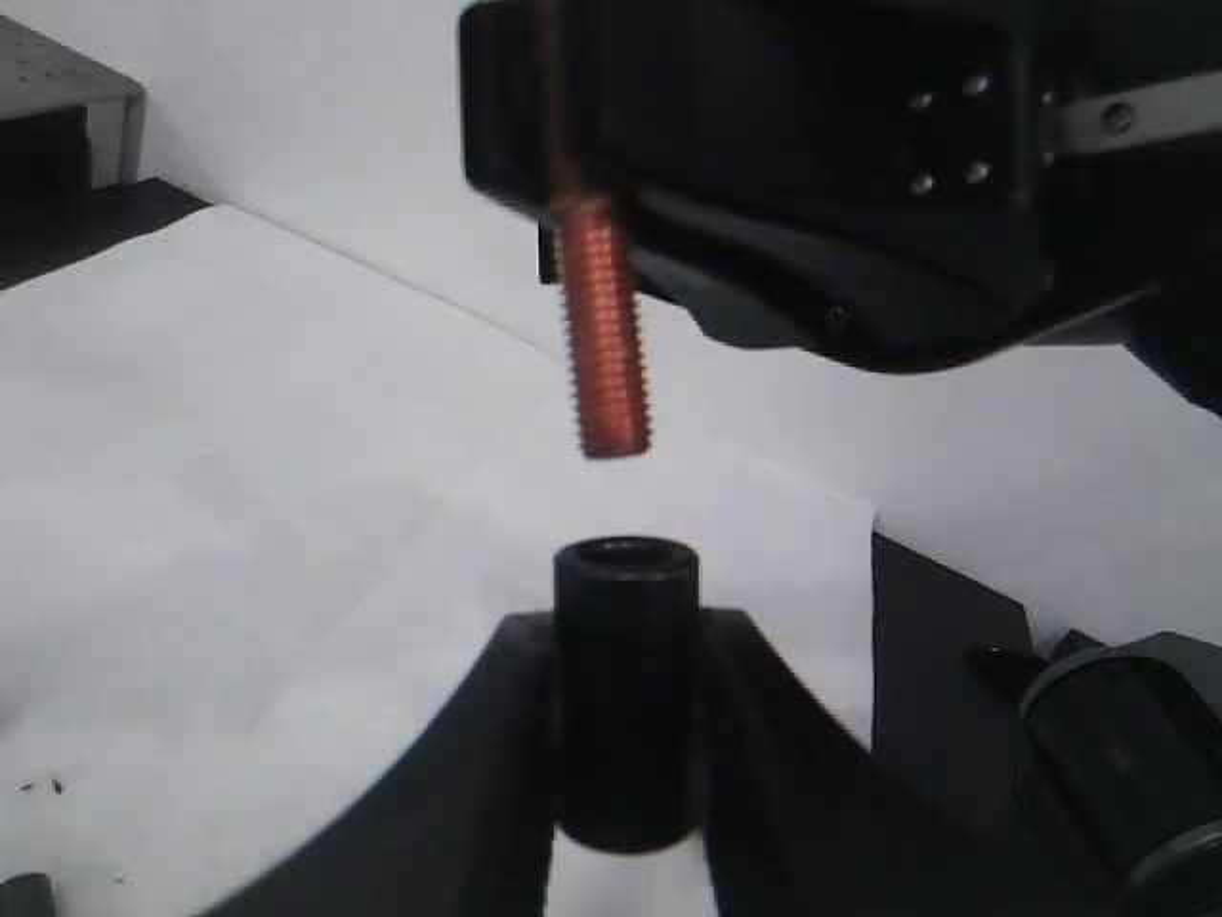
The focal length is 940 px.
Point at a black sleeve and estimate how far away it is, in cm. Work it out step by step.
Location: (625, 717)
Opposite edges: (628, 537), (628, 853)
Size in pixels = 853 − 537 = 316 px
Actual size ≈ 3.6 cm
Depth = focal length × actual size ÷ size in pixels = 940 × 3.6 ÷ 316 = 10.7 cm
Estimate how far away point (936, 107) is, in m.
0.133
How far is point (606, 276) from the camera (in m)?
0.112
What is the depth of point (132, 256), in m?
0.643
